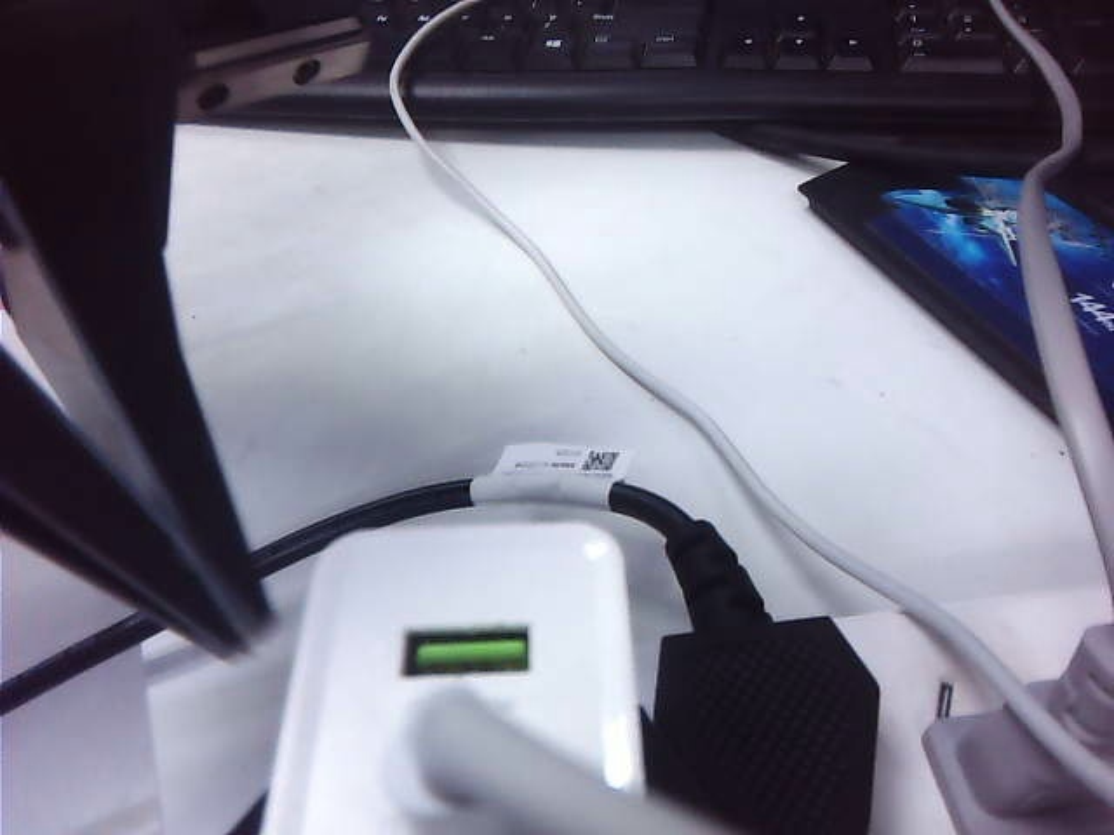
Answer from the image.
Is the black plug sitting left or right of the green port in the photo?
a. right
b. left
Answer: a. right
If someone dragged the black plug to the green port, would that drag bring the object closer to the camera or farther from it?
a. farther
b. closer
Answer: b. closer
